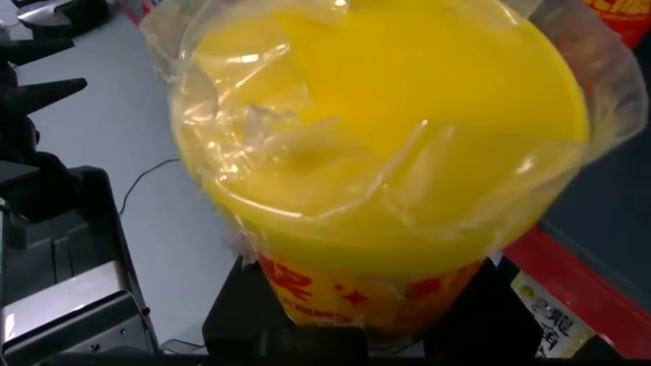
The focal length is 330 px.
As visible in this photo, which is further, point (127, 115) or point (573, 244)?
point (127, 115)

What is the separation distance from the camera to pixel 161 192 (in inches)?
58.58

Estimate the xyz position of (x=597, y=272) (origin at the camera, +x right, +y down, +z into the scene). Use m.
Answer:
(0.216, 0.071, 0.267)

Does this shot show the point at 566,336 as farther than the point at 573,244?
Yes

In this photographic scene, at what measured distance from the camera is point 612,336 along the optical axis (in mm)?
266

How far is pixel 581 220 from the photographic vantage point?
0.292 meters

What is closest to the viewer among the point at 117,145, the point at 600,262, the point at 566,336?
the point at 600,262

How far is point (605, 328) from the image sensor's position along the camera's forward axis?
10.56 inches

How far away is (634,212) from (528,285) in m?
0.393

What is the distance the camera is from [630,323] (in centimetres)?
25.6

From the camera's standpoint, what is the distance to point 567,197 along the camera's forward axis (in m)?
0.305

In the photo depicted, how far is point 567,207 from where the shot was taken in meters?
0.299

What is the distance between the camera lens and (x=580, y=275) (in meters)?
0.274

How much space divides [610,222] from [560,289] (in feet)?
0.235

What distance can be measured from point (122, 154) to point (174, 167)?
27.2 centimetres

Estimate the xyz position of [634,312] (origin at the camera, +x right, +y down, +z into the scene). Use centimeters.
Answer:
(23.1, 9.6, 25.3)

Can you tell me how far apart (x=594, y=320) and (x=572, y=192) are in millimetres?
109
